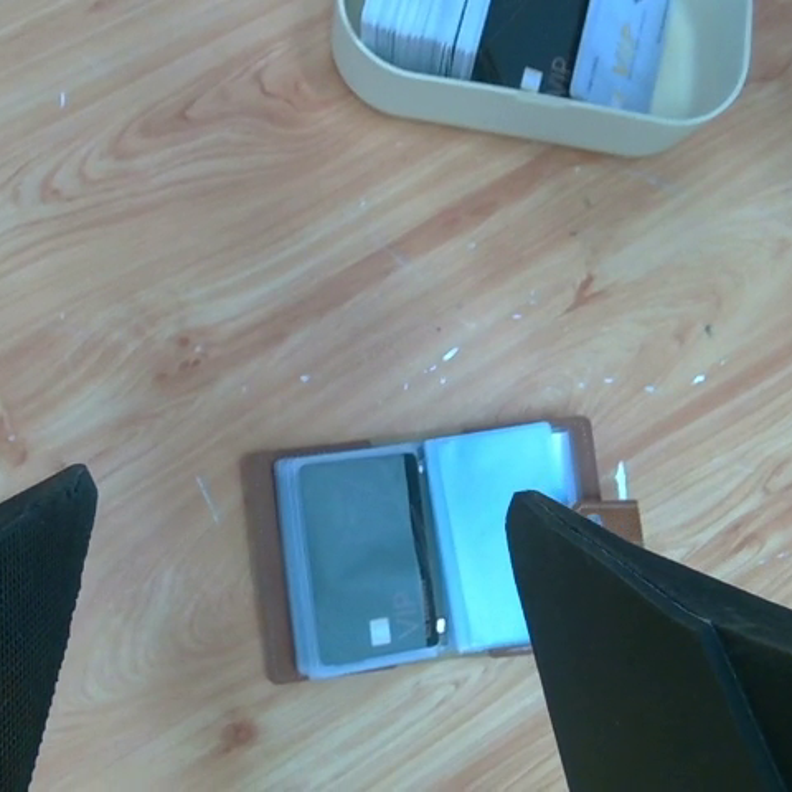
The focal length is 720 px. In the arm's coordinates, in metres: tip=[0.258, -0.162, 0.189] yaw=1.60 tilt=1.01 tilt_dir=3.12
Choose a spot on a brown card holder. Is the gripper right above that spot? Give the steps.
Brown card holder: pixel (273, 609)
Going straight down, the gripper lands at: (276, 496)
Error right in the image ~ 0.000 m
Error up in the image ~ -0.049 m
Image right, in the arm's axes = (cos(yaw), sin(yaw)) = (cos(1.60), sin(1.60)) = (-0.029, 1.000)
Image up, in the arm's axes = (-sin(yaw), cos(yaw)) = (-1.000, -0.029)
Move = error right * image right + error up * image up = 0.000 * (-0.029, 1.000) + (-0.049) * (-1.000, -0.029) = (0.049, 0.001) m
Target = tip + move = (0.258, -0.162) + (0.049, 0.001) = (0.307, -0.161) m
Distance to move = sqrt(0.049**2 + 0.001**2) = 0.049 m
Lined up (within 0.02 m)? 0.049 >= 0.02, so no
